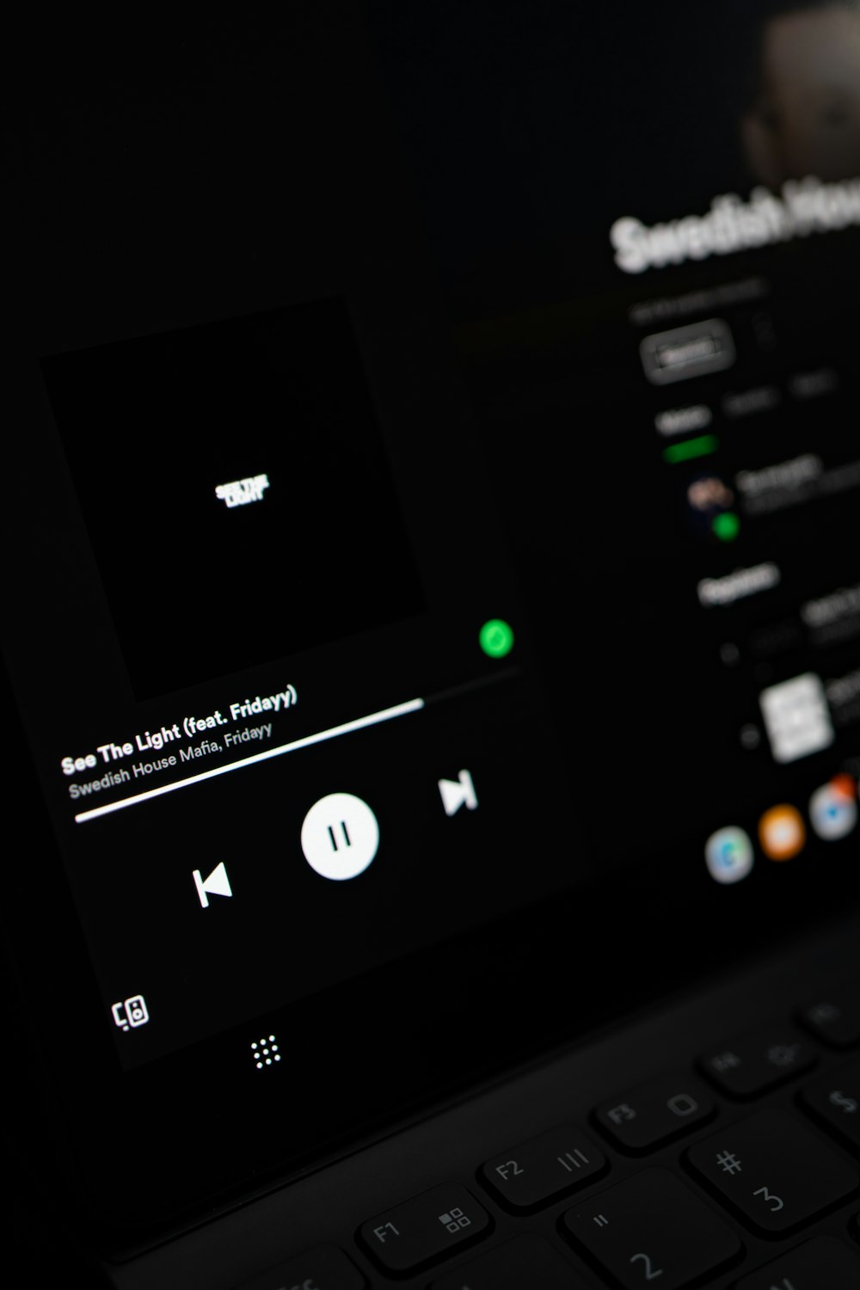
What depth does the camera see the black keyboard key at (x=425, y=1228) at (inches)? Around 8.0 inches.
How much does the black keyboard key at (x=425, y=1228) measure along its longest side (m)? Around 0.013 metres.
